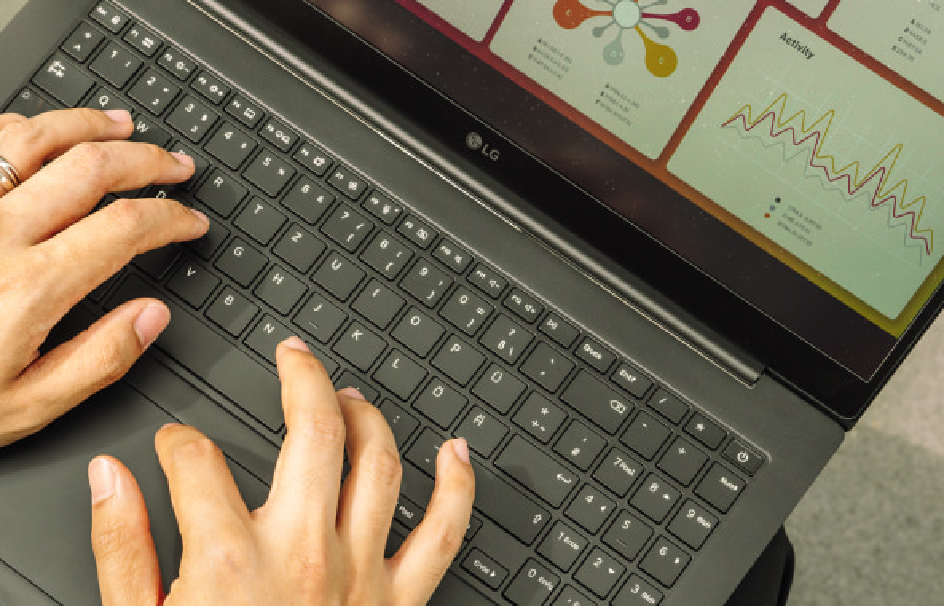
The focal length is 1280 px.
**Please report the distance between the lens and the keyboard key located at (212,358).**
50.4 centimeters

